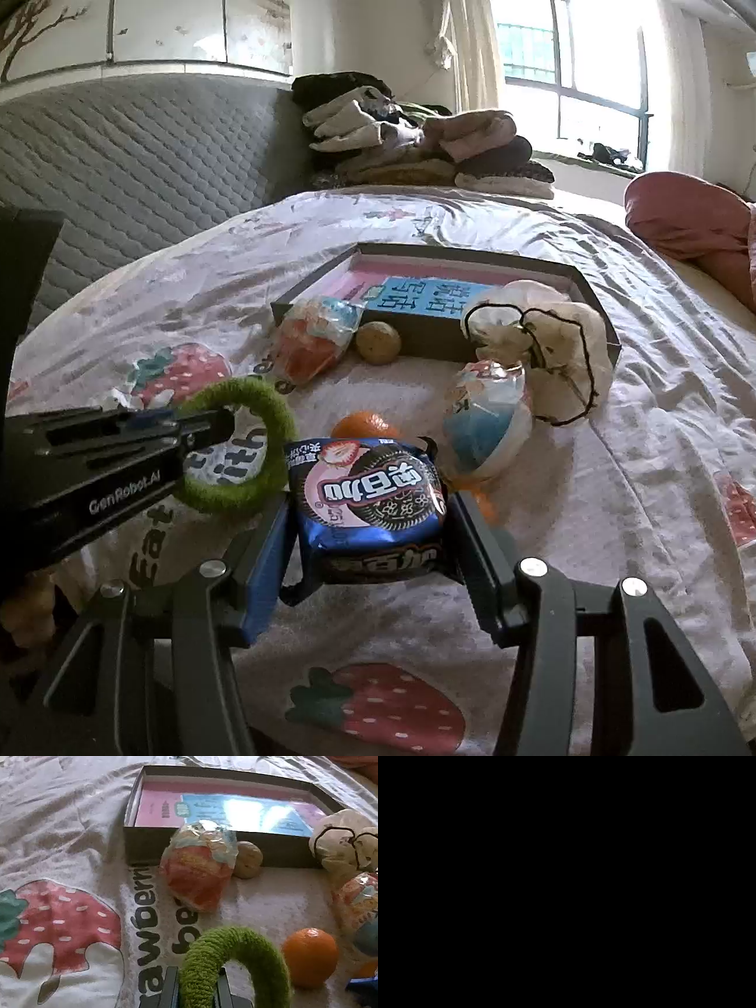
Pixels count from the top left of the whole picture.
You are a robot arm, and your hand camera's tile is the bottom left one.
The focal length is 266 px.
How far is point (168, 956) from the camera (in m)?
0.167
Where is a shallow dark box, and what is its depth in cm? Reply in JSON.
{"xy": [286, 850], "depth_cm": 24.1}
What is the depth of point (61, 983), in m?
0.142
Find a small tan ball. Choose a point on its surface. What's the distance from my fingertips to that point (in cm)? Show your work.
Where the fingertips would meet: pixel (198, 975), depth ≈ 13.1 cm
Small tan ball: pixel (248, 865), depth ≈ 22.2 cm
Forward = object depth − fingertip depth = 22.2 − 13.1 = 9.1 cm
Right of the fingertips ≈ 4.3 cm
Down from the fingertips ≈ -6.9 cm
Straight-line distance = √(forward² + right² + down²) = √(9.1² + 4.3² + (-6.9)²) = 12.2 cm
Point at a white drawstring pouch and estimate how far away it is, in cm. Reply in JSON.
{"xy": [353, 846], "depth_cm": 22.2}
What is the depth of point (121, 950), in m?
0.164
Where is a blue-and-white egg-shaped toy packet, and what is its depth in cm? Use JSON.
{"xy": [368, 910], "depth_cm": 16.2}
